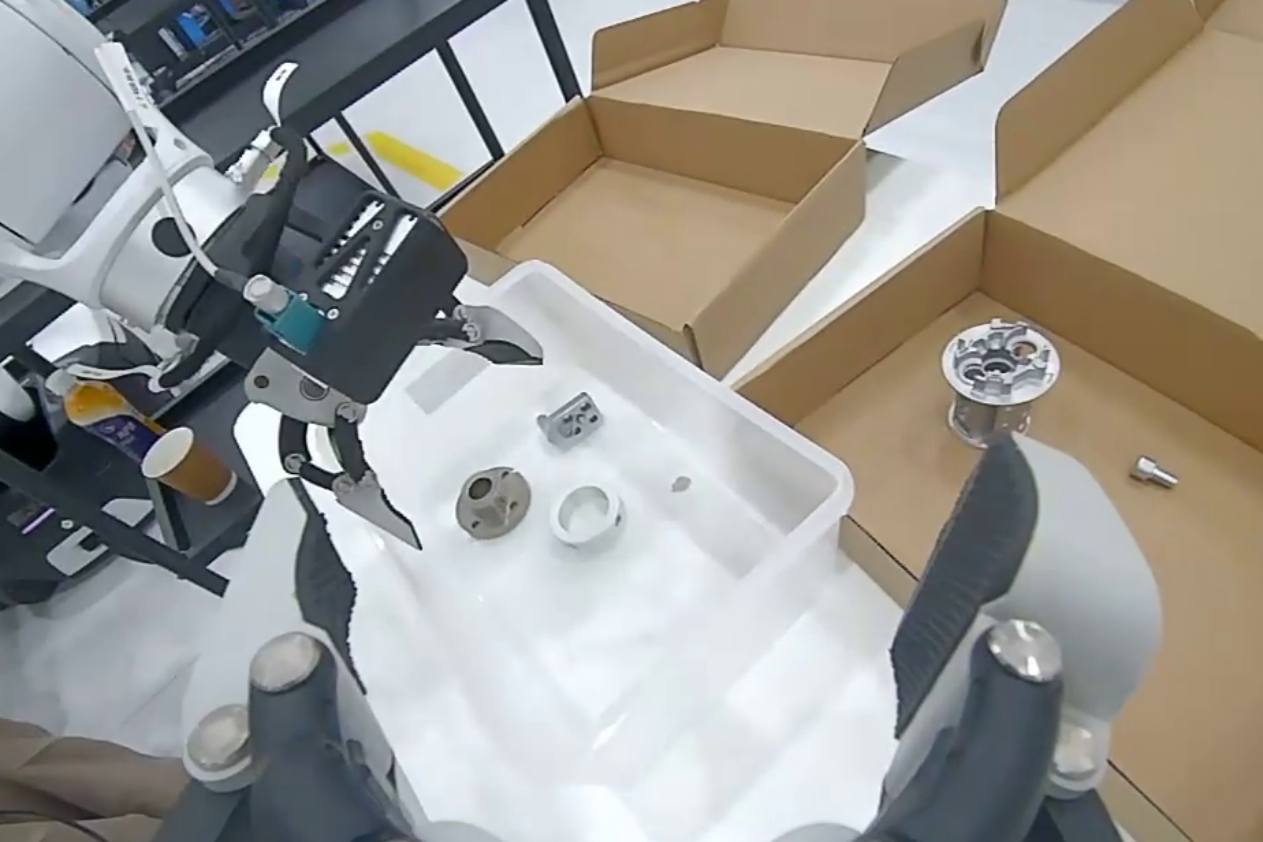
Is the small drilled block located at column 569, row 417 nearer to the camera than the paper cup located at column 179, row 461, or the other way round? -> the small drilled block
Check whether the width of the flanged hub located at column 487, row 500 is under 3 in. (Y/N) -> Y
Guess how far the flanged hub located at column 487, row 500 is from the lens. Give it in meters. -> 0.449 m
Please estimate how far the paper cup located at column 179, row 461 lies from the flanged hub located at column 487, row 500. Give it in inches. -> 25.0 in
